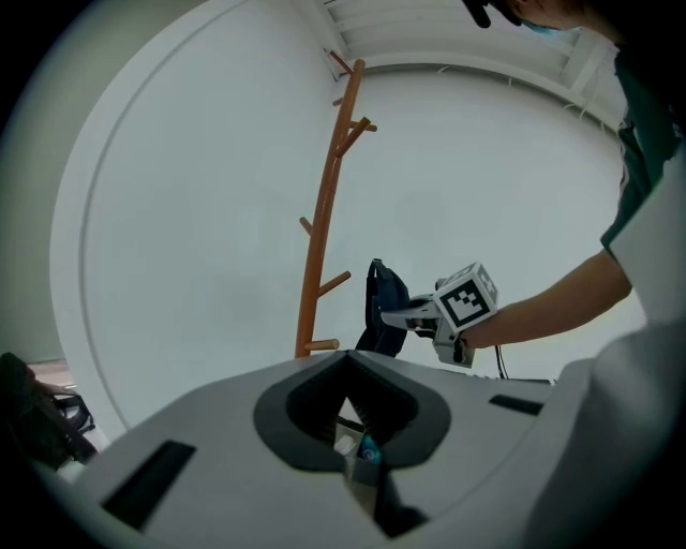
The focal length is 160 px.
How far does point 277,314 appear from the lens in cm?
79.7

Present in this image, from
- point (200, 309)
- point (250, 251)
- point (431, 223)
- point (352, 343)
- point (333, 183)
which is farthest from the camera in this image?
point (352, 343)

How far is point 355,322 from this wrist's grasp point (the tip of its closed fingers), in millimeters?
808

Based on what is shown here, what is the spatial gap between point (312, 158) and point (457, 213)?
882mm

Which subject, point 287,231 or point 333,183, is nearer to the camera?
point 333,183

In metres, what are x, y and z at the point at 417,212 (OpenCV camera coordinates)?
(0.379, -0.320, 0.766)

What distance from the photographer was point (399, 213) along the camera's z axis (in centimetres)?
79.8

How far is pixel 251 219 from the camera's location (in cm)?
61.1

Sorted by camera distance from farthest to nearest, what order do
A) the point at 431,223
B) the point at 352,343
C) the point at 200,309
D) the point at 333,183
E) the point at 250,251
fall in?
the point at 352,343 > the point at 431,223 > the point at 250,251 > the point at 200,309 > the point at 333,183

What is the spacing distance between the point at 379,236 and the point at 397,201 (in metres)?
0.22

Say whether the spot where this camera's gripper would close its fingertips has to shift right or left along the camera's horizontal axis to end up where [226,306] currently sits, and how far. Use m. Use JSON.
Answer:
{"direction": "left", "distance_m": 0.482}

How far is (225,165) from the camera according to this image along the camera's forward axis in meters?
0.45

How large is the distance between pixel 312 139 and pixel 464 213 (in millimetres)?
973

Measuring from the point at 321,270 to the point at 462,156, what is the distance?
102.5 cm

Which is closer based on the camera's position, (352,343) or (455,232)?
(455,232)

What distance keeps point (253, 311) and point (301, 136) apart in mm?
980

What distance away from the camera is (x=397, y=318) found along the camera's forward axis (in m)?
0.27

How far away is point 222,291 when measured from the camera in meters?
0.54

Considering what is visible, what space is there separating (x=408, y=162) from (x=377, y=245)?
0.52m

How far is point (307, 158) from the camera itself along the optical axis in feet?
2.69

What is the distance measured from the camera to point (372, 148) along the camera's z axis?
2.728 feet

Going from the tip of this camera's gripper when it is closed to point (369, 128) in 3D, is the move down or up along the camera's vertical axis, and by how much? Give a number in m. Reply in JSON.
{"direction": "up", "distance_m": 0.419}

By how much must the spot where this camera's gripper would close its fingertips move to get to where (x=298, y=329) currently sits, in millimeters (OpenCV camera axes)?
(-101, 59, 202)

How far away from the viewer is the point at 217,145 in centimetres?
39.5

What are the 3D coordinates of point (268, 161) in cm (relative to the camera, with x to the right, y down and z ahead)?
(-34.9, -52.3, 61.5)

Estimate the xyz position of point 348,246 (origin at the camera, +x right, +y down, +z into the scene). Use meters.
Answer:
(0.026, -0.159, 0.892)
